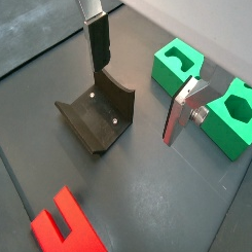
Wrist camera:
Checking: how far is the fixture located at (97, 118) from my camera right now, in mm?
338 mm, roughly.

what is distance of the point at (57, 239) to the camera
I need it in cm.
Looks like 22.6 cm.

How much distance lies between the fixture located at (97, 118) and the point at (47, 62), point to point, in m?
Estimated: 0.202 m.

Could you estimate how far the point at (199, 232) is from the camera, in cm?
Roughly 25.6 cm.

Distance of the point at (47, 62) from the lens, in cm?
Approximately 41.8 cm.

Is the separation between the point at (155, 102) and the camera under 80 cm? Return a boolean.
true

